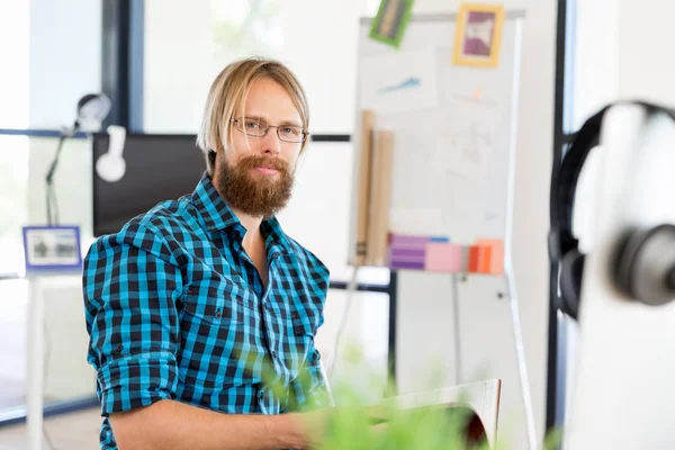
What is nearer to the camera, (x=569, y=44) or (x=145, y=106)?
(x=569, y=44)

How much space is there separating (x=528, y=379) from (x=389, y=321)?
62cm

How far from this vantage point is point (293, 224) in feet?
12.3

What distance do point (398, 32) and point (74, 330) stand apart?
2.62 meters

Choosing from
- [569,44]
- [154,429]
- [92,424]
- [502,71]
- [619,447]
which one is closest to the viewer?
[619,447]

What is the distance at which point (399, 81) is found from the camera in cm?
253

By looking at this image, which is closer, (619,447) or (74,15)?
(619,447)

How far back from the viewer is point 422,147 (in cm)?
250

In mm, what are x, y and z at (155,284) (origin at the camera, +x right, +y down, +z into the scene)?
(-310, 101, 1311)

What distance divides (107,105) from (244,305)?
210 centimetres

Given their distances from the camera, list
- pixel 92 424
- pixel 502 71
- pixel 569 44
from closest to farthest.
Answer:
pixel 502 71 → pixel 569 44 → pixel 92 424

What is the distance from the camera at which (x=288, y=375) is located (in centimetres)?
148

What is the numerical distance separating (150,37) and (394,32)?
215cm

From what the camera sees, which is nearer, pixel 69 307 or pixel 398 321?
pixel 398 321

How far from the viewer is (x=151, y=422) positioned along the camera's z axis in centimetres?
123

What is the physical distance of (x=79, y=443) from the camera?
3596 mm

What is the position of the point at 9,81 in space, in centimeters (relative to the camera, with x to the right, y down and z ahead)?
(-166, -73, 389)

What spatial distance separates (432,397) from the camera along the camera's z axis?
0.42 meters

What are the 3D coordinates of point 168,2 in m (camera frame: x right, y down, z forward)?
(-0.92, -1.21, 4.19)

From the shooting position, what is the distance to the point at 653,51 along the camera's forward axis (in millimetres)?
2625

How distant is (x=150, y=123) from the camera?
4309 millimetres

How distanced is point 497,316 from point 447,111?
90cm

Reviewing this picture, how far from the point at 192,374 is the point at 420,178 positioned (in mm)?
1312
